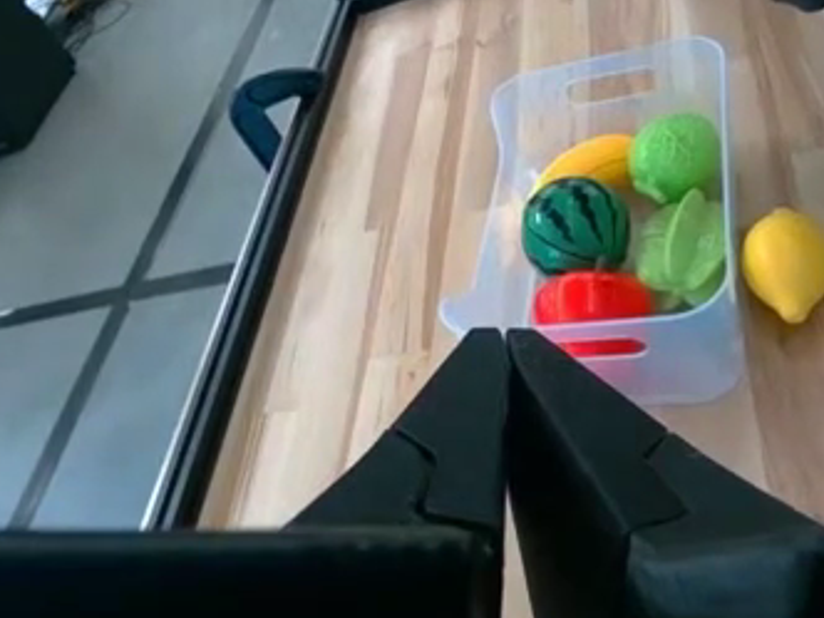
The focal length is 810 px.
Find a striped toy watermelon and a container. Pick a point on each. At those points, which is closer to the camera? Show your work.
Striped toy watermelon: pixel (577, 214), depth ~ 43.4 cm
Container: pixel (594, 98), depth ~ 58.3 cm
Depths: 43.4 < 58.3
Closer to the camera: striped toy watermelon
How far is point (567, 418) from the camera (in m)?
0.077
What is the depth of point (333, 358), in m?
0.509
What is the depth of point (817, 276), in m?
0.384
